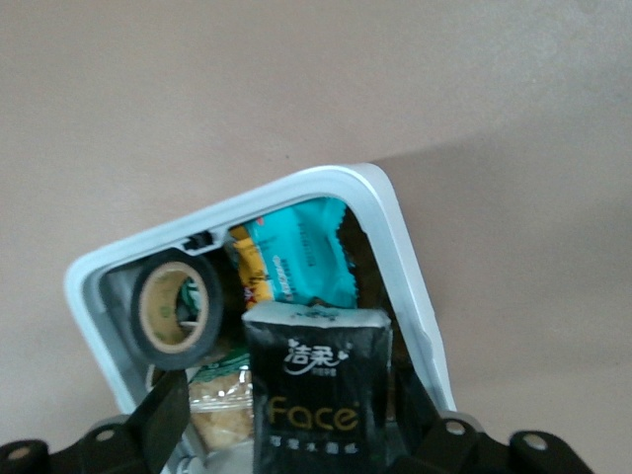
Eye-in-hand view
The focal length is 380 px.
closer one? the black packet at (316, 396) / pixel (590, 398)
black packet at (316, 396)

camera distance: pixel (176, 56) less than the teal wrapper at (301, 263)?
nope

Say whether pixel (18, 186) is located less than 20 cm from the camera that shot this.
nope

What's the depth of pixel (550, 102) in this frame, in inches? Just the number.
8.5

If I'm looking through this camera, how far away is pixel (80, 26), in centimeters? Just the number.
27.4

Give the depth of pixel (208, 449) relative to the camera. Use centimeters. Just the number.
18.8

